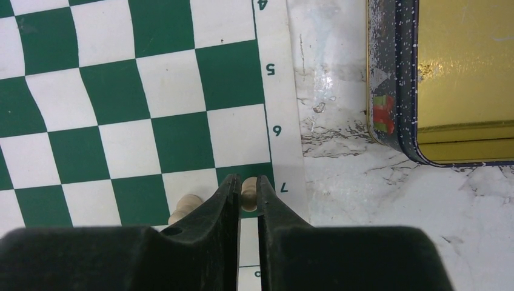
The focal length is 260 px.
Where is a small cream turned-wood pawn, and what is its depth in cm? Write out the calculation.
Pixel: (190, 201)
Edge pixels: (169, 217), (197, 196)
Size in the image = √((197 − 169)² + (217 − 196)²) = 35 px
Physical size ≈ 2.3 cm
Distance from the camera = focal length × physical size ÷ size in the image = 260 × 2.3 ÷ 35 = 17.1 cm
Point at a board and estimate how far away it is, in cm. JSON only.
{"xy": [148, 109], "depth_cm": 16.6}
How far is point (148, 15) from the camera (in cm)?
15.5
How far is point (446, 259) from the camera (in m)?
0.17
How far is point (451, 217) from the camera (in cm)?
16.8
